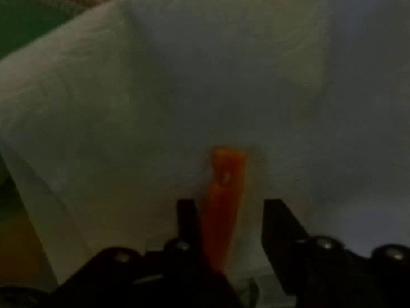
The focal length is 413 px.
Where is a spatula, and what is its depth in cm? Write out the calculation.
Pixel: (226, 189)
Opposite edges: (201, 204), (238, 213)
Span in the image = √((238 - 201)² + (213 - 204)²) = 38 px
True span ≈ 1.4 cm
Depth = focal length × true span / span in the image = 413 × 1.4 / 38 = 15.2 cm
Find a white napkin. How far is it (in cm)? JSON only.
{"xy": [302, 111], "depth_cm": 14.3}
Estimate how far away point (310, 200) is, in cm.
16.2
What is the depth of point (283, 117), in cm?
14.3
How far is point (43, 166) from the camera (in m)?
0.131
